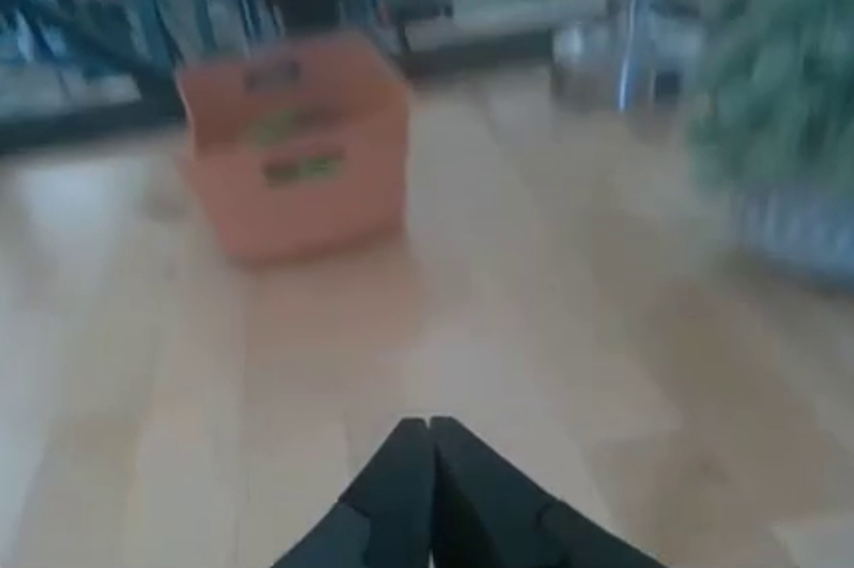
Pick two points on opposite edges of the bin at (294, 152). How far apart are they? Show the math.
Physical size ≈ 12.7 cm
Edges: (183, 173), (408, 128)
Size in the image = √((408 - 183)² + (173 - 128)²) = 229 px
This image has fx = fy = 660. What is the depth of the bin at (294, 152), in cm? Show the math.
Distance = focal length · physical size / size in the image = 660 · 12.7 / 229 = 36.6 cm
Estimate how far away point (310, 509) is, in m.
0.26
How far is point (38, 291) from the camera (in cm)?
41.9
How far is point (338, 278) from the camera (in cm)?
38.5
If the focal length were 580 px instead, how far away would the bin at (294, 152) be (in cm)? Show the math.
Distance = focal length · physical size / size in the image = 580 · 12.7 / 229 = 32.2 cm
